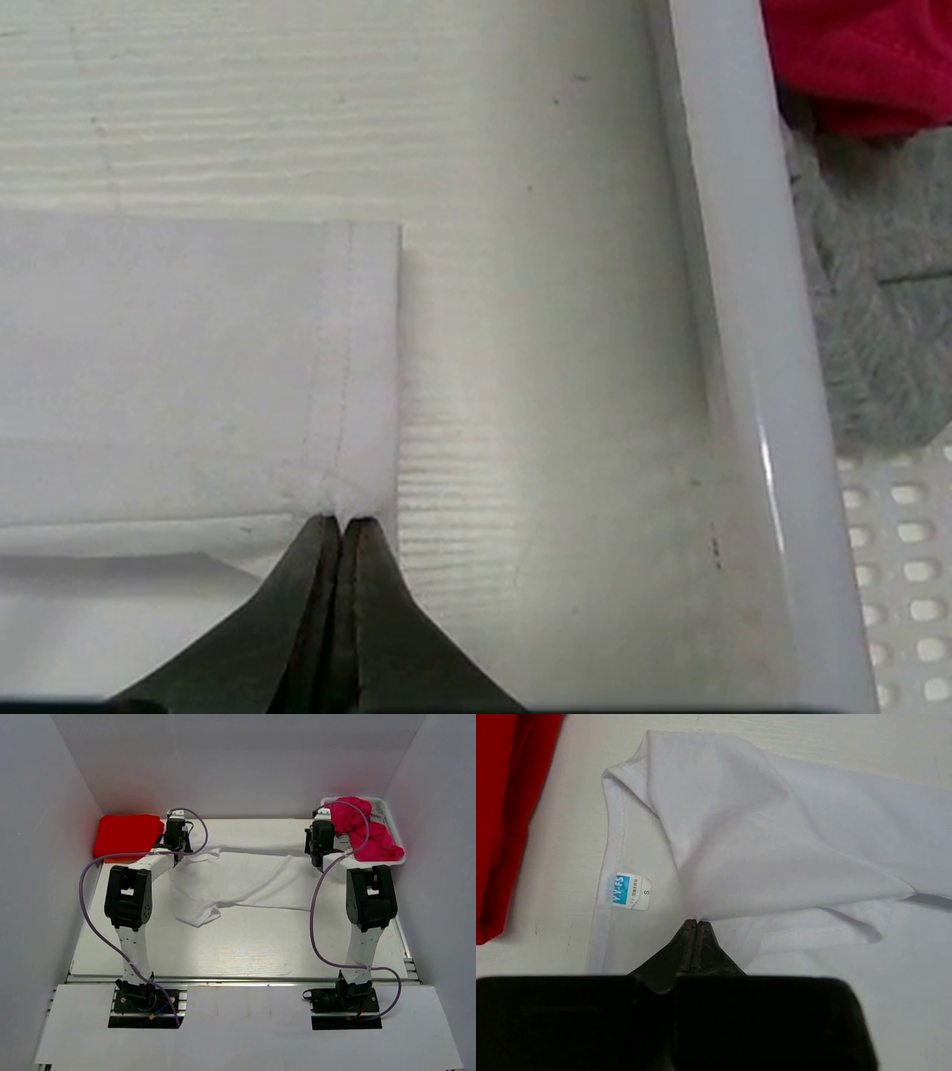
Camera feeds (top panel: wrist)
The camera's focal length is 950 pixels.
Question: The point at (341, 345) is how far from the camera? A rough figure will do.
Answer: 9 inches

Question: What's the depth of the point at (59, 189) in this frame? A rough figure will do.
Answer: 9 inches

Question: So how far is the grey cloth @ (902, 302) from the point at (92, 647)? A rough figure will do.
Answer: 8 inches

